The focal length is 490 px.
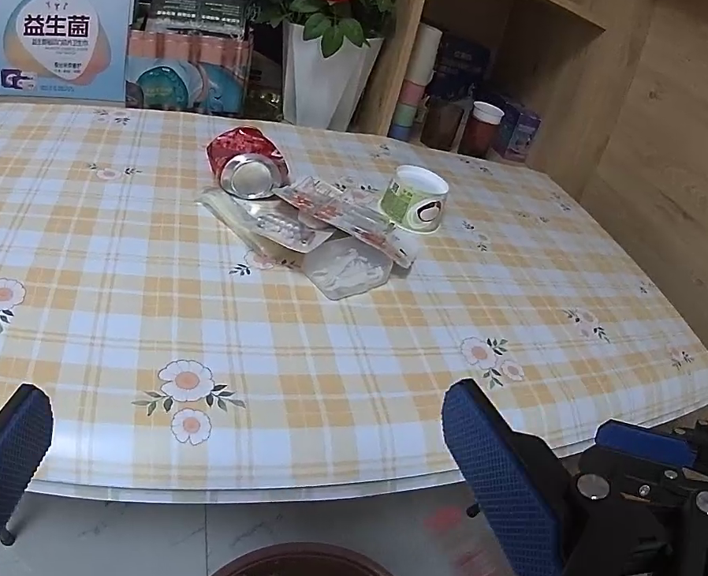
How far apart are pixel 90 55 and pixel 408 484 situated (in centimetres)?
78.6

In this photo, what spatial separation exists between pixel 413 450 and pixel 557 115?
34.21 inches

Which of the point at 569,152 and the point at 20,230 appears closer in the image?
the point at 20,230

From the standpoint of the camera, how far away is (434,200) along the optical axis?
1.878ft

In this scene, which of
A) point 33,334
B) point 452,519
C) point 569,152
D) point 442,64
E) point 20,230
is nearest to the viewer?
point 33,334

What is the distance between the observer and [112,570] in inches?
22.77

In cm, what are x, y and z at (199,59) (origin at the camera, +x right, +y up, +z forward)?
(-22.7, 35.1, 65.9)

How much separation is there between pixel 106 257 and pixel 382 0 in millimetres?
575

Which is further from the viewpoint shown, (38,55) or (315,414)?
(38,55)

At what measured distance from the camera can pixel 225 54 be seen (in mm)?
665

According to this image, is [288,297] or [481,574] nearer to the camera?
[288,297]

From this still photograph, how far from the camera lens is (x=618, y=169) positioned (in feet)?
3.046

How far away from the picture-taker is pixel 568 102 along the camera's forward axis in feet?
3.008

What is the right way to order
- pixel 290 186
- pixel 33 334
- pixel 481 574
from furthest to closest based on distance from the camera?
pixel 481 574, pixel 290 186, pixel 33 334

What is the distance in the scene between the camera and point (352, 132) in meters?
0.802

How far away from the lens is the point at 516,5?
1.015 meters

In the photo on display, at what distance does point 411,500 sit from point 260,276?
623mm

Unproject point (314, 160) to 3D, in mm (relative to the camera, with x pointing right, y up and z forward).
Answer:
(-53, 180, 673)

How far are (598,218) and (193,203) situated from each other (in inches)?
34.67

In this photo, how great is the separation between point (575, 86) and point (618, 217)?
28.5 centimetres

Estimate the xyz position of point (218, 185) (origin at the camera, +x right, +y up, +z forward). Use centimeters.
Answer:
(-14.9, 11.5, 51.8)

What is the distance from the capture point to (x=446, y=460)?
1.178ft

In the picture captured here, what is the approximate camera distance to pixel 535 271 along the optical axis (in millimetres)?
612
